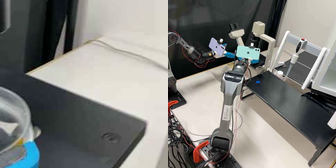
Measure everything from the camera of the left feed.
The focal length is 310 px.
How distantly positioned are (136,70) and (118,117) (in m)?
0.585

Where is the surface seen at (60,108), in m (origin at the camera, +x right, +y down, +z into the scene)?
(-0.019, 0.020, 0.257)

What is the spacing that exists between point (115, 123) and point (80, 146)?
0.041 metres

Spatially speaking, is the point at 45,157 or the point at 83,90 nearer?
the point at 45,157

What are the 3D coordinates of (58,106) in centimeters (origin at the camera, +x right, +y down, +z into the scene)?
(-2.1, 1.9, 25.9)

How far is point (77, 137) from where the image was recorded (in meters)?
0.225

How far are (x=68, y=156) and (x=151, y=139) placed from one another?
408 millimetres

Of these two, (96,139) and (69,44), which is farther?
(69,44)

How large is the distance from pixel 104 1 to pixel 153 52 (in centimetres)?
20.0

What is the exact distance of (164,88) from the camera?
2.486 feet

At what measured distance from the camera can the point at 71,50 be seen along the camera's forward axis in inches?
39.56

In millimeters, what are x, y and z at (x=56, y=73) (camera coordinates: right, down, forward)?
(-67, -27, 791)

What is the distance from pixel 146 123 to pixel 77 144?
2.47 inches

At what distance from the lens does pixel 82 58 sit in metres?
0.876

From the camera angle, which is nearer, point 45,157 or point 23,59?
point 45,157

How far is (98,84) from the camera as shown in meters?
0.758

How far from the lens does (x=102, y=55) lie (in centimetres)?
90.0

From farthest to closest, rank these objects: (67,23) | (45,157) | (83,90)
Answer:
(67,23)
(83,90)
(45,157)

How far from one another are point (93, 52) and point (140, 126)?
2.220ft

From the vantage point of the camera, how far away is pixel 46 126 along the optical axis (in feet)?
0.765

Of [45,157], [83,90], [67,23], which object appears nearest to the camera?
[45,157]

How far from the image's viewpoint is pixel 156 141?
0.585 meters

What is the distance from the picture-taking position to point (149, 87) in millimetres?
756
